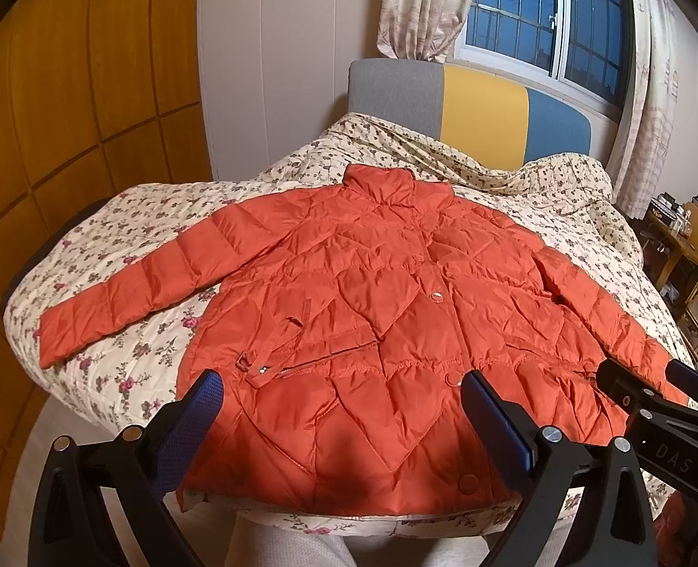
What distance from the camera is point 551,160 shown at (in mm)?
951

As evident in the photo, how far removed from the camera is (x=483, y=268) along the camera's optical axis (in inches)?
14.39

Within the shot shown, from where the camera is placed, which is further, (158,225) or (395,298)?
(158,225)

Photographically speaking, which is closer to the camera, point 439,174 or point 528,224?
point 528,224

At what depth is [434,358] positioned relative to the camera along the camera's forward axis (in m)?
0.26

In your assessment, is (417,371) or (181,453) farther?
(417,371)

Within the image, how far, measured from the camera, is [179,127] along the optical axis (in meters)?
1.25

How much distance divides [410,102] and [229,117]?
108.9 cm

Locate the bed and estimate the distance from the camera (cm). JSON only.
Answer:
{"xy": [121, 241], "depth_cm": 48.6}

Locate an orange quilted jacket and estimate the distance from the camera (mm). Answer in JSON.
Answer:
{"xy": [367, 317], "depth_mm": 307}

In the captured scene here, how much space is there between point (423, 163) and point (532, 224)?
0.60 m

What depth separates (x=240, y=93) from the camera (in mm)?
1325

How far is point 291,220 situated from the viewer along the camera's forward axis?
1.473ft

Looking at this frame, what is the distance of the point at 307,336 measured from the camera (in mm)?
291

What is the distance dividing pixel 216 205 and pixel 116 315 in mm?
335

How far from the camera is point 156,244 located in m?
0.46

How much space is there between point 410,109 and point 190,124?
4.034 feet

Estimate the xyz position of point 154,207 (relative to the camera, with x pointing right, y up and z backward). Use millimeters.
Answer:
(-470, 190, -580)

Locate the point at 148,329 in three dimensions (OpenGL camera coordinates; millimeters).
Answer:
(-266, -59, -319)
